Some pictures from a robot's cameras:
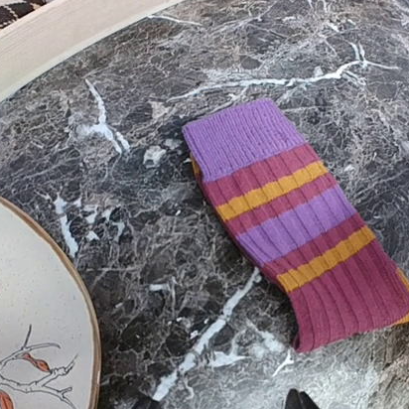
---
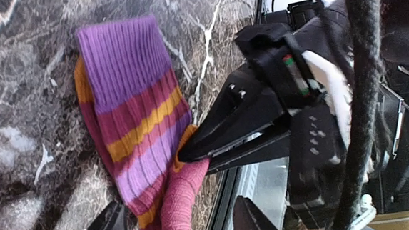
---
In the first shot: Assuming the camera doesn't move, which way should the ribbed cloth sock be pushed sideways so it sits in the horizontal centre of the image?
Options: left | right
left
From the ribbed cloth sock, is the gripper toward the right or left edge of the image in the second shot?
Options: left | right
right
